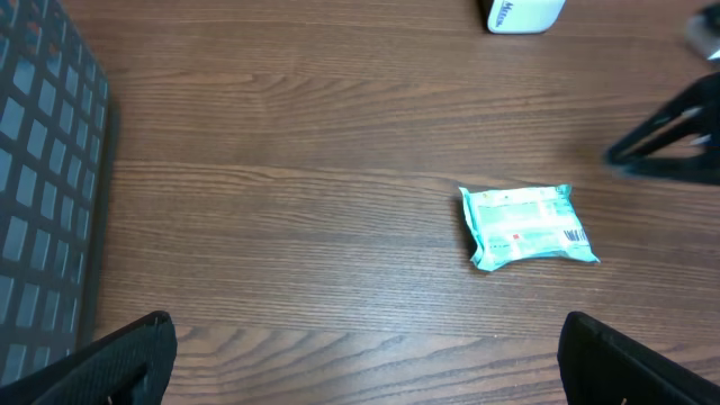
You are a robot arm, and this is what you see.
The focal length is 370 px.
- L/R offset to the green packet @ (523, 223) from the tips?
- 15cm right
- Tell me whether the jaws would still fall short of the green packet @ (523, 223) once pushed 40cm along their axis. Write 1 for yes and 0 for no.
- 0
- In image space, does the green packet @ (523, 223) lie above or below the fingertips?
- above
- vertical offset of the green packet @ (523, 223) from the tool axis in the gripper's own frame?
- 10cm down
